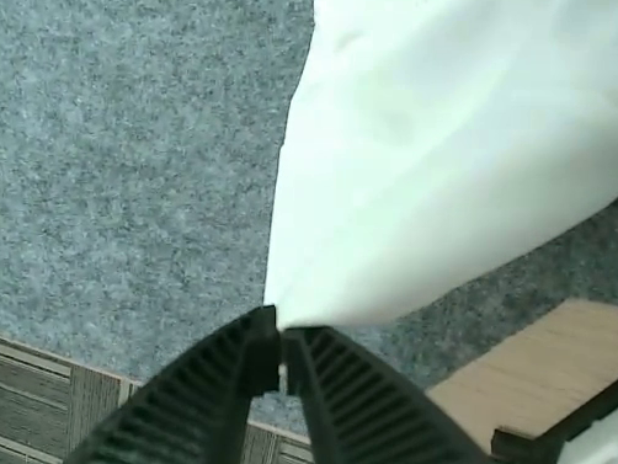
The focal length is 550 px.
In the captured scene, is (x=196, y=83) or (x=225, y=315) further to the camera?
(x=225, y=315)

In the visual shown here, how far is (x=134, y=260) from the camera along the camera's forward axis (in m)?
0.245

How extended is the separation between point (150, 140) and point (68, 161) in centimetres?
4.2

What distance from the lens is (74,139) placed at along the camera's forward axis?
0.238 m

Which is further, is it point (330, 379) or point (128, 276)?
point (128, 276)

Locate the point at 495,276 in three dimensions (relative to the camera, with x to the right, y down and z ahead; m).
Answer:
(0.068, 0.016, 0.202)

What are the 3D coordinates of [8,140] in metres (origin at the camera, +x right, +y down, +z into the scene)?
(-0.133, -0.040, 0.247)

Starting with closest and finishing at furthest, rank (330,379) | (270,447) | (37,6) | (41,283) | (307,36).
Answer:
1. (330,379)
2. (307,36)
3. (37,6)
4. (41,283)
5. (270,447)

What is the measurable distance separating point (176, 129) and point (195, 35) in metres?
0.037

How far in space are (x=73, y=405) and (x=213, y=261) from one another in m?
1.241

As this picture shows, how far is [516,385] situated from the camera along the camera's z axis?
0.218 m

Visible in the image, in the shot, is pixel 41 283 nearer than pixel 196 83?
No

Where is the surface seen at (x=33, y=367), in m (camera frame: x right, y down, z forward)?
(-0.636, 0.313, 1.293)

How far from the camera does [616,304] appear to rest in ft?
0.629

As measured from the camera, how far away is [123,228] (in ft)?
0.796

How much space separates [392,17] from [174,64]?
0.303 ft

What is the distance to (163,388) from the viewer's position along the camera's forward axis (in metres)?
0.101

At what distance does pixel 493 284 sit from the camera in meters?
0.203

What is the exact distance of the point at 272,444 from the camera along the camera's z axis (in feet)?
3.623

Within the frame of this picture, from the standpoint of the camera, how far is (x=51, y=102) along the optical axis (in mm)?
237

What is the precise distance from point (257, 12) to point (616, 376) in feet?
0.623

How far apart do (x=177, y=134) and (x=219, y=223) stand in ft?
0.130

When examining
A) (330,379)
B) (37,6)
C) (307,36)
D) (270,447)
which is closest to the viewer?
(330,379)
